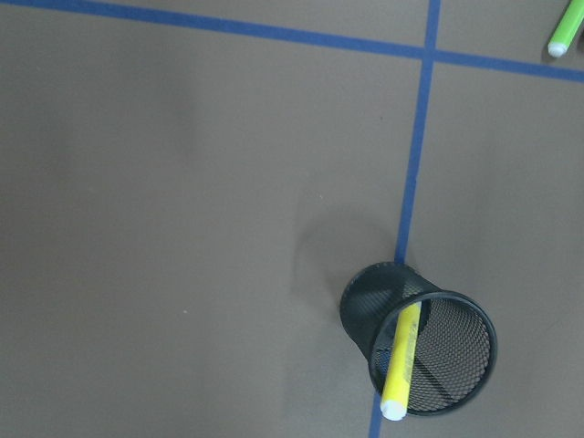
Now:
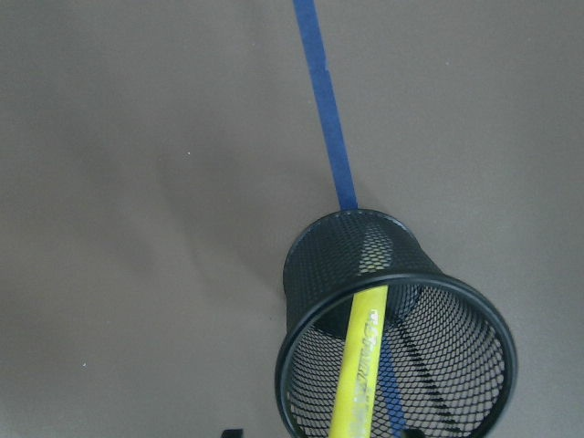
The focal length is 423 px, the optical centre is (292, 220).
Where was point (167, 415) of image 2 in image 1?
[225, 369]
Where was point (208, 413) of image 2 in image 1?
[254, 376]
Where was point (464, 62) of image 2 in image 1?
[487, 202]
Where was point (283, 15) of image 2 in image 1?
[403, 142]
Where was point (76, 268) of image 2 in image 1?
[216, 243]
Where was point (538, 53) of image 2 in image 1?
[525, 211]
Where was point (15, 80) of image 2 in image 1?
[239, 117]
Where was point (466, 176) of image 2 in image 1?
[469, 267]
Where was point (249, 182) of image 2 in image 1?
[347, 226]
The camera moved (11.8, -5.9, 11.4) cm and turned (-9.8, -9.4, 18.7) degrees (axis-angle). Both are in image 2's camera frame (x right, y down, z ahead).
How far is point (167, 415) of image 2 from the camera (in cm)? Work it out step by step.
Same point in image 1: (225, 369)
Lens distortion: small
Without the rotation = (225, 369) rotated by (9.8, 9.4, -18.7) degrees = (333, 294)
Shift in x = 333 − 167 = 166 px
Pixels from centre = 333 − 292 = 41 px
Depth = (focal length × move right − pixels from centre × move ahead) / shift = (423 × 11.8 − 41 × 11.4) / 166 = (4991.4 − 467.4) / 166 = 4524 / 166 = 27.3 cm
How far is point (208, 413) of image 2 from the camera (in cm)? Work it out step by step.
Same point in image 1: (254, 376)
Lens distortion: small
Without the rotation = (254, 376) rotated by (9.8, 9.4, -18.7) degrees = (361, 293)
Shift in x = 361 − 208 = 153 px
Pixels from centre = 361 − 292 = 69 px
Depth = (focal length × move right − pixels from centre × move ahead) / shift = (423 × 11.8 − 69 × 11.4) / 153 = (4991.4 − 786.6) / 153 = 4204.8 / 153 = 27.5 cm
